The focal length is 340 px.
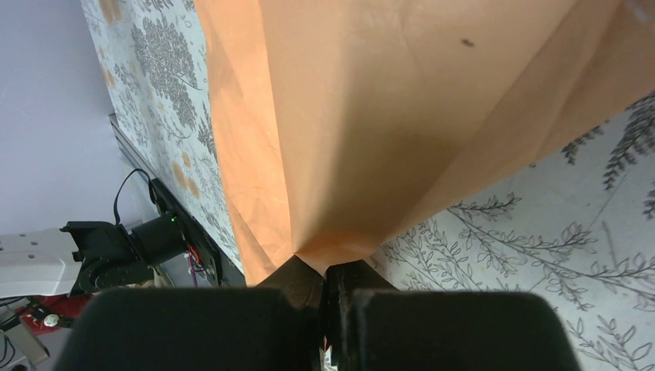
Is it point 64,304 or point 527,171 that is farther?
point 64,304

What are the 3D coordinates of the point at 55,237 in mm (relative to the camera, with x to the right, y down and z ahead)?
(-314, 55, 377)

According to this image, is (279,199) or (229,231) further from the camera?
(229,231)

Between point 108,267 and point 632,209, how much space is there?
0.481 metres

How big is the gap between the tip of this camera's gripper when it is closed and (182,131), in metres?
0.276

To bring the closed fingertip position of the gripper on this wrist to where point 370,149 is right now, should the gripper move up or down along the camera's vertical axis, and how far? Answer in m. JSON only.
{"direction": "up", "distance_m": 0.032}

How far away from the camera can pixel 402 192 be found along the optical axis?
0.387 feet

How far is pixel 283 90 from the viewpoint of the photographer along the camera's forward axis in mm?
139

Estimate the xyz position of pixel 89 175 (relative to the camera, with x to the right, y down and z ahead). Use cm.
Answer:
(-47.9, -2.7, 65.6)

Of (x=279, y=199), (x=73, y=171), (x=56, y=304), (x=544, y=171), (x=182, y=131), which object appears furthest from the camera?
(x=73, y=171)

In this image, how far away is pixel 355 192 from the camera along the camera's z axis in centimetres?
12.1

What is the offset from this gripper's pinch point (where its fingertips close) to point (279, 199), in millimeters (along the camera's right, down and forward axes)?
(-26, -13, 25)

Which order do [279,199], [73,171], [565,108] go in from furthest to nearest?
[73,171]
[279,199]
[565,108]

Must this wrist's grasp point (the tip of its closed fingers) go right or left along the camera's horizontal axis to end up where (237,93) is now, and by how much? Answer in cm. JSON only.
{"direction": "left", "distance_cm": 4.6}

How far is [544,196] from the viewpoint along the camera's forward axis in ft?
0.385

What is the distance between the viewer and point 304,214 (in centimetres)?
12.7

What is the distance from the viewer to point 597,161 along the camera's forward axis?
102 millimetres

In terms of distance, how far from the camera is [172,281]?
2.292 feet

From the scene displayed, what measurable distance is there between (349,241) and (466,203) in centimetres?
5.7

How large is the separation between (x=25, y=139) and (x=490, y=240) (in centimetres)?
71.3

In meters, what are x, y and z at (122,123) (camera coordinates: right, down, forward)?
(-0.356, -0.113, 0.566)

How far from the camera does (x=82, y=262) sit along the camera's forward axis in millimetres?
381

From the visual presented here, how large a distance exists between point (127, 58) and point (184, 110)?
0.492ft

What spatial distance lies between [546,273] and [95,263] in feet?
1.483

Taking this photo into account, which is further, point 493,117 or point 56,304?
point 56,304

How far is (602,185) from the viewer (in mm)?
104

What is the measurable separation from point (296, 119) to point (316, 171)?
24 mm
